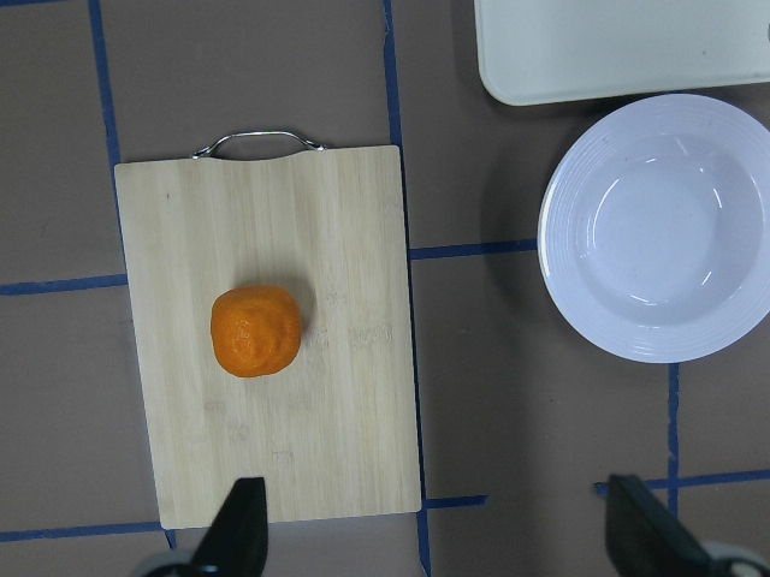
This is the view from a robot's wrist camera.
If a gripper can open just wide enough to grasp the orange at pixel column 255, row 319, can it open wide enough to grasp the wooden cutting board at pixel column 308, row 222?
no
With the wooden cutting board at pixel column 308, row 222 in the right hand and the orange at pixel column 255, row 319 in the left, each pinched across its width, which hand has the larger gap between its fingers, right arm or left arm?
right arm
